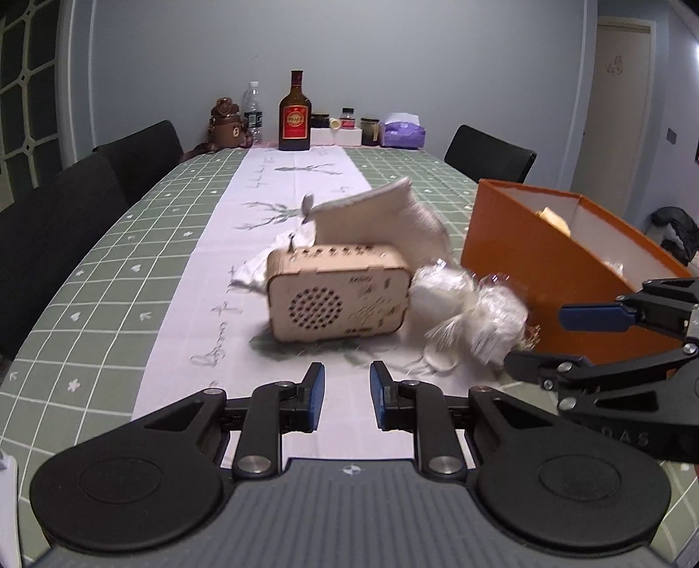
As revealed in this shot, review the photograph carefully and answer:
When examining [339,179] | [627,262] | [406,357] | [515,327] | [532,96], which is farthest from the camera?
[532,96]

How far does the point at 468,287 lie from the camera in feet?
0.885

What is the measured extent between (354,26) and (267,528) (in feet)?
4.029

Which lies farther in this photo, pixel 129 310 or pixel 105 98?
pixel 105 98

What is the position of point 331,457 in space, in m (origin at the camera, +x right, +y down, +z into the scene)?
(-0.012, 0.108, 0.194)

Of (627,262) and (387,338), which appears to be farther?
(627,262)

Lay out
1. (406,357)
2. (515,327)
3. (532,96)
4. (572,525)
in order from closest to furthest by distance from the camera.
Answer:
(572,525), (515,327), (406,357), (532,96)

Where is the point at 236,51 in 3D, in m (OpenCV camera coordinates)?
(-0.380, -0.801, 0.815)

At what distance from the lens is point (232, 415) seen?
88mm

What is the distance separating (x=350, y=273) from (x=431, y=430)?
0.180 metres

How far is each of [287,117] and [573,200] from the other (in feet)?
2.567

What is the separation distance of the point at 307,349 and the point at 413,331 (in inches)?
3.87

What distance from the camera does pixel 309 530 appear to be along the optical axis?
0.142 ft

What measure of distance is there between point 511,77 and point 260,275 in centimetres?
131.7

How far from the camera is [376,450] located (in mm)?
200

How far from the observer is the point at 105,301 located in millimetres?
294

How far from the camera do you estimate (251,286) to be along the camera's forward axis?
338 mm

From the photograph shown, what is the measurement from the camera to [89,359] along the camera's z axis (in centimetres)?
22.5

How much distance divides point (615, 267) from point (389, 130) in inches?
34.37

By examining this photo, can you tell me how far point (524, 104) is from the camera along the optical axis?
1.069m

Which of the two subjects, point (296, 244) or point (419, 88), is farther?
point (419, 88)

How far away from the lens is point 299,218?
49.2 cm

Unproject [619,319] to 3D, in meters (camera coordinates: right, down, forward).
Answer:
(0.155, 0.015, 0.140)
